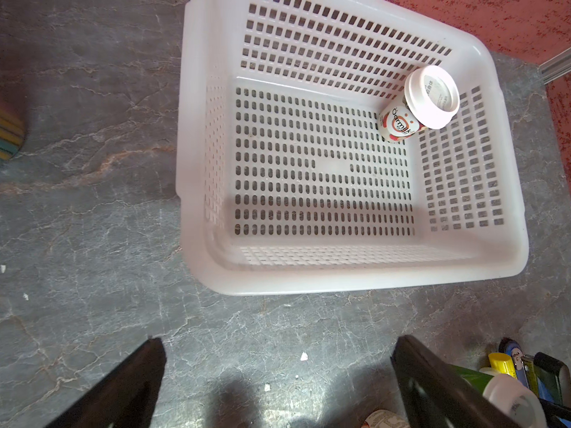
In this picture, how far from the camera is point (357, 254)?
26.0 centimeters
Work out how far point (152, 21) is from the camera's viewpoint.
27.6 centimeters
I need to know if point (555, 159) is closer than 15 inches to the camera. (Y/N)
N
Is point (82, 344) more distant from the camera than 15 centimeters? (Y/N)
Y
